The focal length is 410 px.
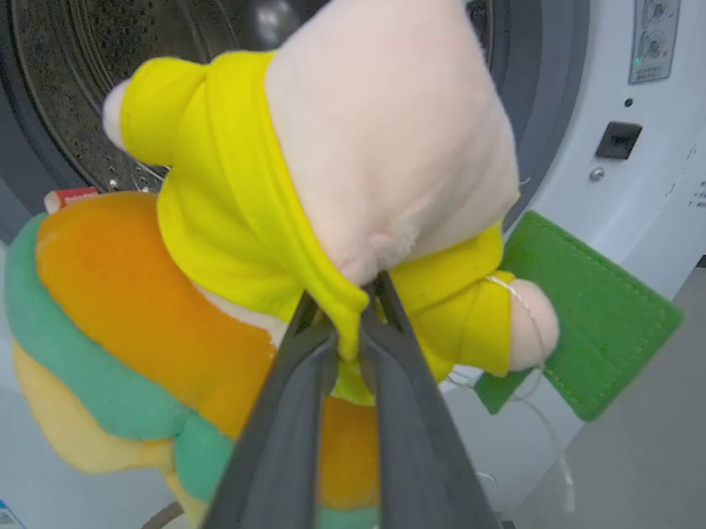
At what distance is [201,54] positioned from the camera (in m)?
0.51

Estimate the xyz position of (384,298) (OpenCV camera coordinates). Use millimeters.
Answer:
(7, 8, 93)

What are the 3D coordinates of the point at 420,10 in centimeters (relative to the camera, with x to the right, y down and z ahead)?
(1.3, -5.1, 7.9)

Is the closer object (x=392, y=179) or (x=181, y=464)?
(x=392, y=179)

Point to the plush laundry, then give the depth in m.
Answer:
(228,208), 0.089 m

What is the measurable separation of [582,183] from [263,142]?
0.786 feet

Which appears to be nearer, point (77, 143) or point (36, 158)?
point (36, 158)

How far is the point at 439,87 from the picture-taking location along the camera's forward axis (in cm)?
7.9

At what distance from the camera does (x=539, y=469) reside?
0.44 meters

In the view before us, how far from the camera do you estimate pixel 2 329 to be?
10.39 inches

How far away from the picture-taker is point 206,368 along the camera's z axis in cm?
10.3

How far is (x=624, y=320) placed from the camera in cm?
9.5

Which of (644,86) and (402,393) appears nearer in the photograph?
(402,393)

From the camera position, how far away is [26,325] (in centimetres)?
10.0

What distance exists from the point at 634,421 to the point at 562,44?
0.69m

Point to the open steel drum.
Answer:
[101, 66]

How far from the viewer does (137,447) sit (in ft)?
0.36

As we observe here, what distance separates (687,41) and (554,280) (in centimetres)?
20.0

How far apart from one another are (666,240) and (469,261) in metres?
0.24
